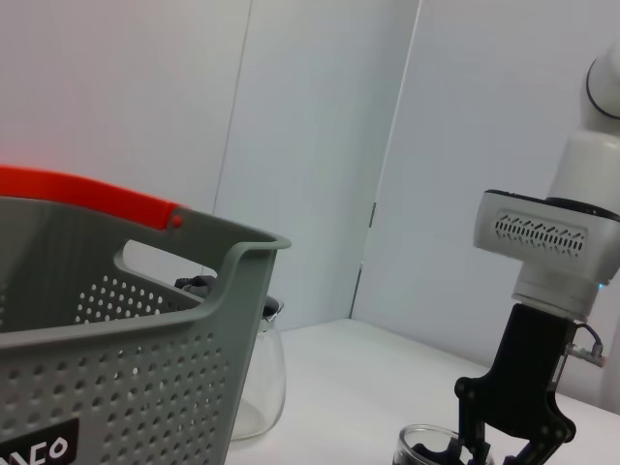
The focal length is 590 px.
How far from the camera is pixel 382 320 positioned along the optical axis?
39.36 inches

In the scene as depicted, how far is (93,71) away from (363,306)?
2.079ft

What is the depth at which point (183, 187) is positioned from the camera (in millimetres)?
633

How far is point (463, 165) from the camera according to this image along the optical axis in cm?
92.4

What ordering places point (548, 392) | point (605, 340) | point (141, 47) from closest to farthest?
point (548, 392)
point (141, 47)
point (605, 340)

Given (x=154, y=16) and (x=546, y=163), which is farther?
(x=546, y=163)

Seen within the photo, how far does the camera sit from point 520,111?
881mm

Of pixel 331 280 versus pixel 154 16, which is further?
pixel 331 280

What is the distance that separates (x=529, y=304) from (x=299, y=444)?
9.38 inches

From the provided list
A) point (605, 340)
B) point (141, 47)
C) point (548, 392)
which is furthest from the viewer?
point (605, 340)

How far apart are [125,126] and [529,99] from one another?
600 millimetres

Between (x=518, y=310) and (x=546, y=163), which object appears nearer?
(x=518, y=310)

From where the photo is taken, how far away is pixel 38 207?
484mm

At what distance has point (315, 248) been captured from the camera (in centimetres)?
88.0

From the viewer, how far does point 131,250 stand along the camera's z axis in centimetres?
60.5

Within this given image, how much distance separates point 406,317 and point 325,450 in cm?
47.4

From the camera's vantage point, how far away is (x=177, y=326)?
29.9 cm

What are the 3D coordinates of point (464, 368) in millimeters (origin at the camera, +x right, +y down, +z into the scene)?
(236, 195, 873)

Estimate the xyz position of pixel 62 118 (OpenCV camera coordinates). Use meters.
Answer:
(-0.204, -0.099, 0.502)

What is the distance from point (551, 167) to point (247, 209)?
17.91 inches

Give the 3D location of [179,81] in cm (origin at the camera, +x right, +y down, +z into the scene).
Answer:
(-12.5, -15.5, 59.5)

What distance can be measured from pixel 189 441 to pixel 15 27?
337 millimetres

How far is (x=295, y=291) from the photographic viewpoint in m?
0.864
